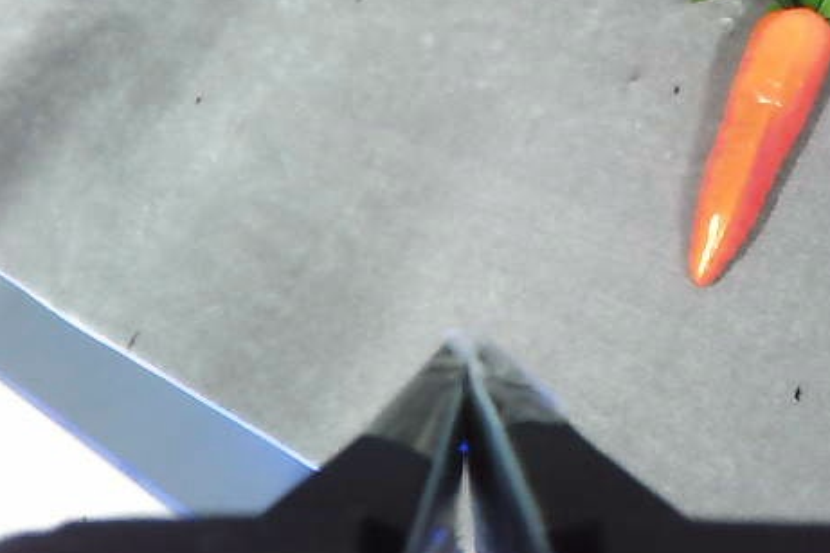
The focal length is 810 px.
The arm's lateral step to align the jaws with the carrot located at (787, 56) is 15.0 centimeters to the right.
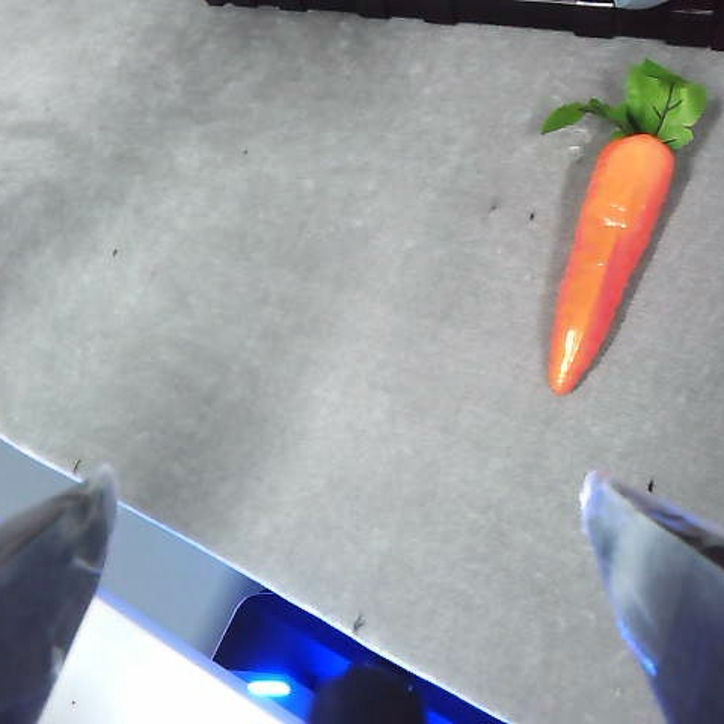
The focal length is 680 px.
The arm's lateral step to align the jaws with the carrot located at (664, 104) is 16.5 centimeters to the right.
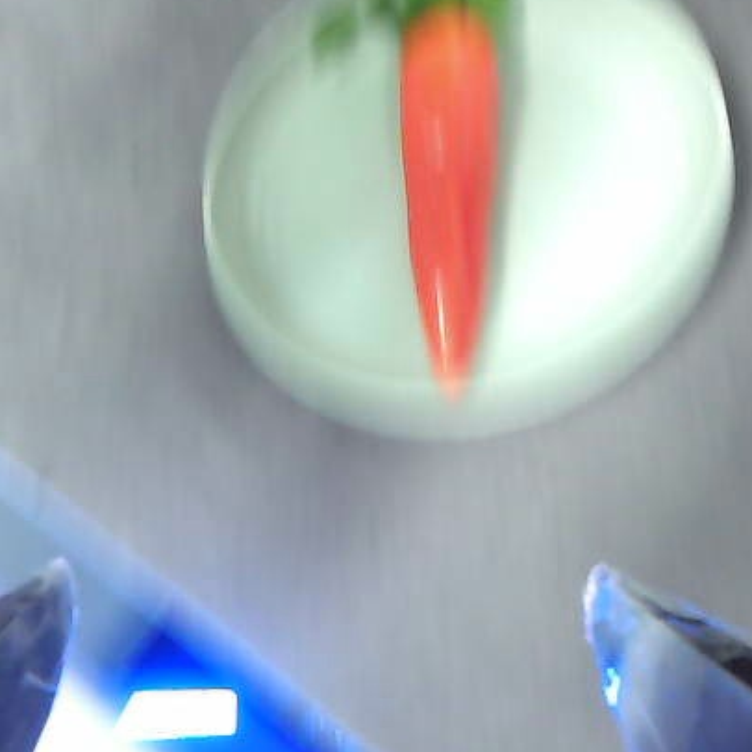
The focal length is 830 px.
The arm's lateral step to align the jaws with the green plate located at (614, 204) is 10.6 centimeters to the right.
